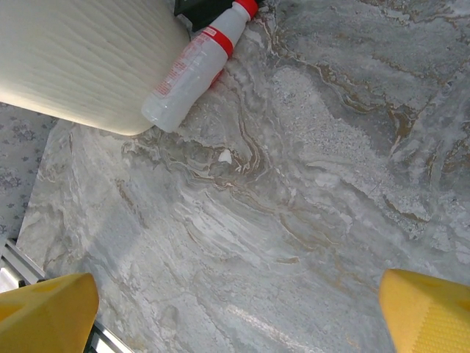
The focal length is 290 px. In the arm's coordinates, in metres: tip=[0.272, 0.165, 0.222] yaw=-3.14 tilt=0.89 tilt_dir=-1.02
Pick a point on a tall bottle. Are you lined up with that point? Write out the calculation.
Tall bottle: at (200, 64)
Where the gripper would land if lowered straight down: (361, 266)
Gap right in the picture: about -0.155 m
Gap up in the picture: about 0.253 m
Picture right, in the arm's axes = (cos(yaw), sin(yaw)) = (cos(-3.14), sin(-3.14)) = (-1.000, -0.002)
Picture up, in the arm's axes = (-sin(yaw), cos(yaw)) = (0.002, -1.000)
Move = gap right * picture right + gap up * picture up = -0.155 * (-1.000, -0.002) + 0.253 * (0.002, -1.000) = (0.156, -0.253) m
Goal = tip + move = (0.272, 0.165) + (0.156, -0.253) = (0.428, -0.088) m
Length of the move = sqrt(0.156^2 + (-0.253)^2) = 0.297 m
Lined up (within 0.02 m)? 0.297 >= 0.02, so no
